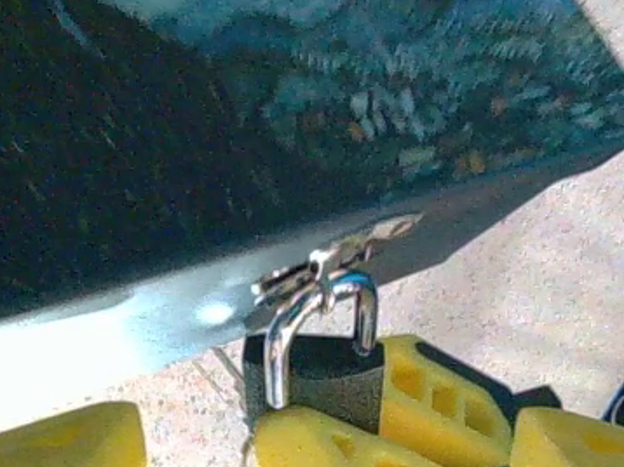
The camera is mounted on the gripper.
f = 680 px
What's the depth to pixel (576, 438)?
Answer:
roughly 3.1 in
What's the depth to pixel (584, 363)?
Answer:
roughly 24.2 in
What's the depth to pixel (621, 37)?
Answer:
roughly 16.0 in
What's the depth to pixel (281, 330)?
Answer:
roughly 5.5 in
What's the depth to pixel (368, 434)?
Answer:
roughly 6.3 in
